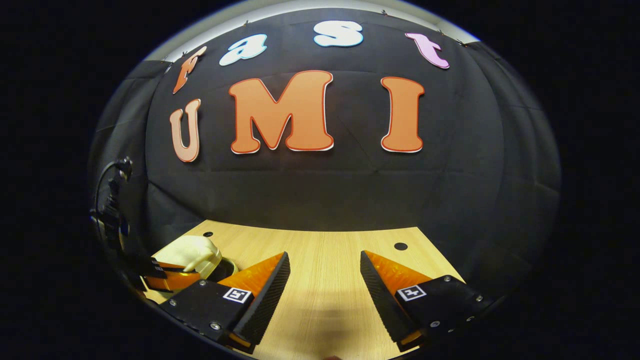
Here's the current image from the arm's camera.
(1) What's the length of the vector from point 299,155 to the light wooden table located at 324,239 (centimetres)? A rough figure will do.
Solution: 36
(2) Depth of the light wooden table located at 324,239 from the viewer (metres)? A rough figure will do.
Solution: 0.58
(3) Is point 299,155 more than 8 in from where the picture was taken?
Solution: Yep
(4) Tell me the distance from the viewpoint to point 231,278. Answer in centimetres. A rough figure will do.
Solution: 9
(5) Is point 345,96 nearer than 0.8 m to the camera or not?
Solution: Yep
